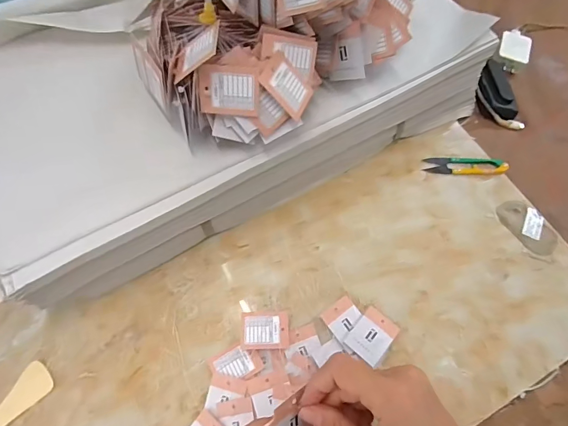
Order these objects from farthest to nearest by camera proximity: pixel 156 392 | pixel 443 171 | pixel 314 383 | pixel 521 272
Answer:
pixel 443 171, pixel 521 272, pixel 156 392, pixel 314 383

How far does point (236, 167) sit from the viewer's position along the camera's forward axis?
0.371m

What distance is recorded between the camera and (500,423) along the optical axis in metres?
0.372

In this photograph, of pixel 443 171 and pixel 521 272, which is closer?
pixel 521 272

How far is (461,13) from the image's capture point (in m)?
0.439

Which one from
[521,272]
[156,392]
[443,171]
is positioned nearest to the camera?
[156,392]

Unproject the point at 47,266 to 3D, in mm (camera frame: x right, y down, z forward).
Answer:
(-208, 47, 338)

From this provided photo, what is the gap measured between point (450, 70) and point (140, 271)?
41.1 cm

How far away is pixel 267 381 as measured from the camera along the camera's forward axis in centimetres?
35.7

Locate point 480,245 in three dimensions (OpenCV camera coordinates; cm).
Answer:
(23.1, 3.9, 44.4)

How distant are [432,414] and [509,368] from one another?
230mm

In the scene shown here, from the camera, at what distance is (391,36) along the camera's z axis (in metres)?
0.356

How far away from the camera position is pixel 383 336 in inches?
15.58

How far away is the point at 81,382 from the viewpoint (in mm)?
389

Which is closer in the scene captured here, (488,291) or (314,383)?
(314,383)

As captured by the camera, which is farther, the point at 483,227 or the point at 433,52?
the point at 483,227

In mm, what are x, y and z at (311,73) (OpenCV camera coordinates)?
(25, -126, 345)

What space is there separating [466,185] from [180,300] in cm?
37.0

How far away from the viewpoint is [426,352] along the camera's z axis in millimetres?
398

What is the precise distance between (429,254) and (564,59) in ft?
1.470

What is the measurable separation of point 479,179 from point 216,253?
34.2 cm

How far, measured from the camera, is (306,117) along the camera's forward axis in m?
0.389

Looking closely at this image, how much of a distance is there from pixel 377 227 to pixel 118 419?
0.341m
